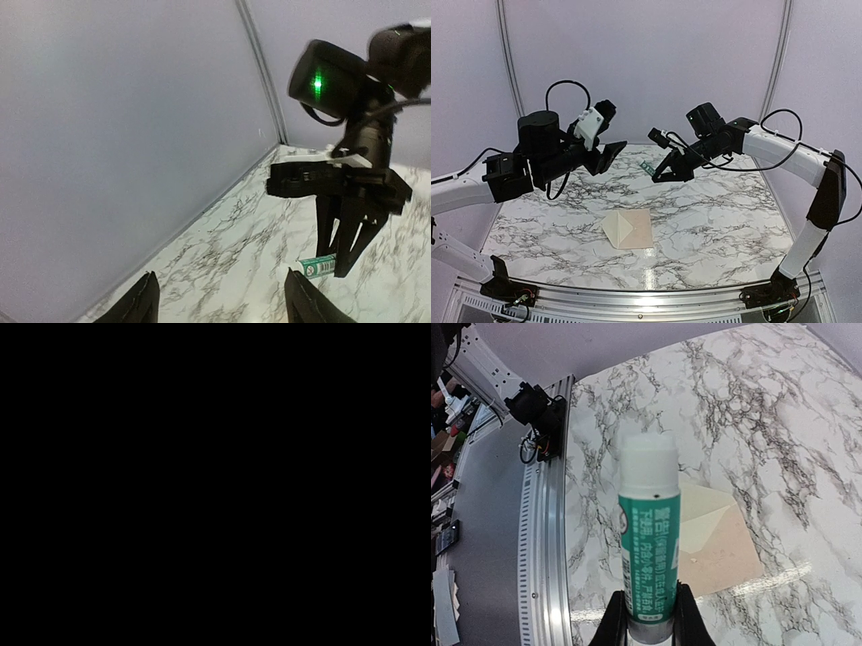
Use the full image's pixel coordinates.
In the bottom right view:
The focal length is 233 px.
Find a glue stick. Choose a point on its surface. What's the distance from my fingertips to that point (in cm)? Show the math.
Where the fingertips would meet: at (643, 600), depth ≈ 9.4 cm
Glue stick: at (649, 545), depth ≈ 6.3 cm
Ahead = object depth − fingertip depth = 6.3 − 9.4 = -3.1 cm
Right of the fingertips ≈ 0.1 cm
Down from the fingertips ≈ -3.4 cm
Total distance = √(ahead² + right² + down²) = √((-3.1)² + 0.1² + (-3.4)²) = 4.6 cm
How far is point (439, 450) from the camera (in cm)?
196.2
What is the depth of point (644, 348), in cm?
60.2
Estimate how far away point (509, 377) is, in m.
0.391
